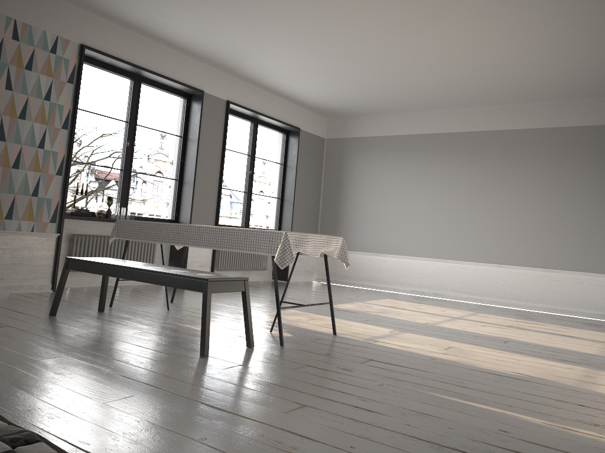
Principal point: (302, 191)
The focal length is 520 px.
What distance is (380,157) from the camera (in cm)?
902

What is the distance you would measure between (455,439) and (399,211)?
6.73 meters

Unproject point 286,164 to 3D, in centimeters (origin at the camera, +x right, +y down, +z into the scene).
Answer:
(-28, -45, 898)

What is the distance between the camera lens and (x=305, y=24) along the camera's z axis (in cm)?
553

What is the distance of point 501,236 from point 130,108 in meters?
5.47

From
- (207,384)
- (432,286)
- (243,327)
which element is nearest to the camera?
(207,384)

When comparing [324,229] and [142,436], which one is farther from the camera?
[324,229]

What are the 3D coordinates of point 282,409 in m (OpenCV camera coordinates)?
(-0.09, 0.95, 2.27)

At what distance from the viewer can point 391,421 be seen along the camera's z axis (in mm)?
2221

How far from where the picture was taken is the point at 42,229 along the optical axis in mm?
5278

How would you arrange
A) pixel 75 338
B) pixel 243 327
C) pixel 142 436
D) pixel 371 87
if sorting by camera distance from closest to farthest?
pixel 142 436 < pixel 75 338 < pixel 243 327 < pixel 371 87

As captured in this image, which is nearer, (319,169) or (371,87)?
(371,87)

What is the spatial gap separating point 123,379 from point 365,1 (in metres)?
3.87

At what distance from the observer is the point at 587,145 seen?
724 centimetres

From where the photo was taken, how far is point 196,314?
4634 millimetres

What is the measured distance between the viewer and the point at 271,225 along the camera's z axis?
904 cm

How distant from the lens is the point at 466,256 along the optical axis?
314 inches

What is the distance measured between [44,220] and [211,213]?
238cm

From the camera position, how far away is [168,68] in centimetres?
659

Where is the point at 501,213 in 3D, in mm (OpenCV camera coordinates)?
(2955, 342, 7770)

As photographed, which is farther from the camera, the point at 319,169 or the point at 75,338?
the point at 319,169

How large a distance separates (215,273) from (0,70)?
3131mm

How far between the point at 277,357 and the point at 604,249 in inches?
221
